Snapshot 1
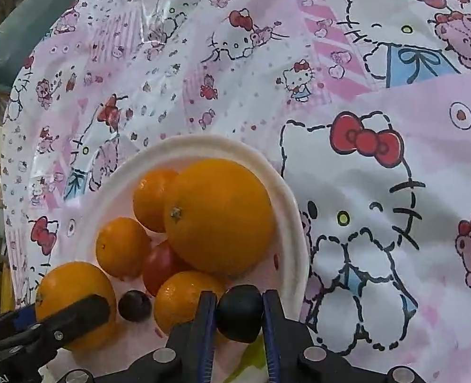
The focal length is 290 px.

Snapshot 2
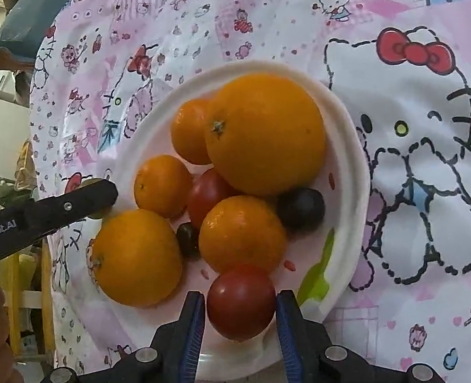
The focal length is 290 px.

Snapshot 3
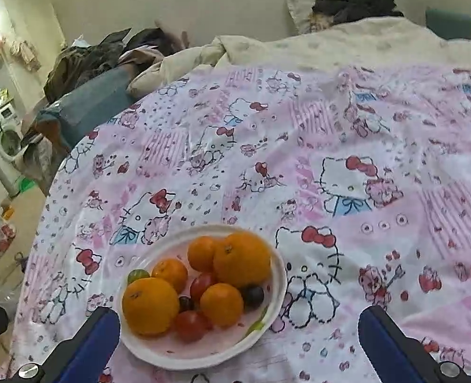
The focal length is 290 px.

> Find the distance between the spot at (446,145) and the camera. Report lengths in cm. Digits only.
39.8
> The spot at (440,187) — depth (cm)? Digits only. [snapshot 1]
11.7
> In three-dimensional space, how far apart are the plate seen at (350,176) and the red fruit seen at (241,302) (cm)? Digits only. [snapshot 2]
7.2
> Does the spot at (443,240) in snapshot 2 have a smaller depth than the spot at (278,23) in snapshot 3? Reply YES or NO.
YES
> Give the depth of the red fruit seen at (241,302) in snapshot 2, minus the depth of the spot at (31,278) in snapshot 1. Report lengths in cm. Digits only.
-13.6
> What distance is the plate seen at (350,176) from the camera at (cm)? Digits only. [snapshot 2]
12.2
